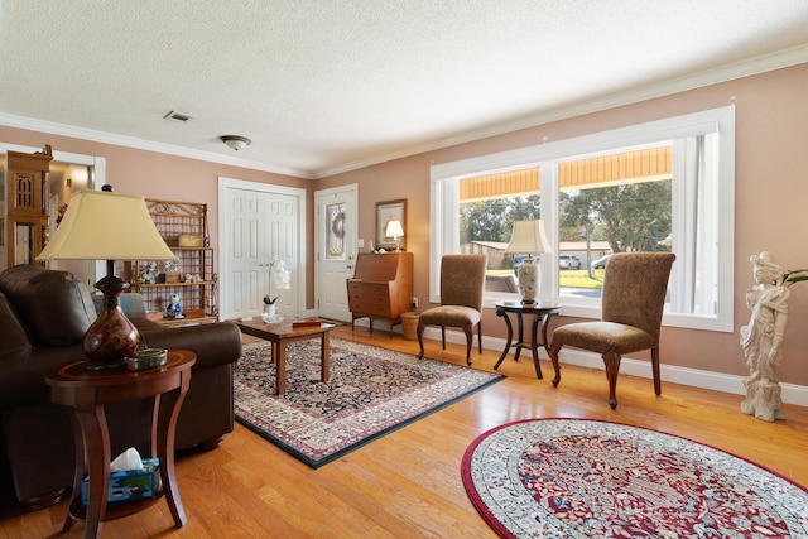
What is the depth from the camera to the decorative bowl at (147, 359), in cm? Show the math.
Edge pixels: (126, 362), (167, 355)
Physical size across the line of sight: about 15.0 cm
Size in the image = sqrt((167 - 126)^2 + (362 - 355)^2) = 42 px
Focal length: about 380 px
Depth = focal length * physical size / size in the image = 380 * 15.0 / 42 = 135.7 cm
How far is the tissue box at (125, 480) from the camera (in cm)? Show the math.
Edge pixels: (80, 489), (160, 479)
Physical size across the line of sight: about 29.6 cm
Size in the image = sqrt((160 - 80)^2 + (489 - 479)^2) = 81 px
Depth = focal length * physical size / size in the image = 380 * 29.6 / 81 = 138.9 cm
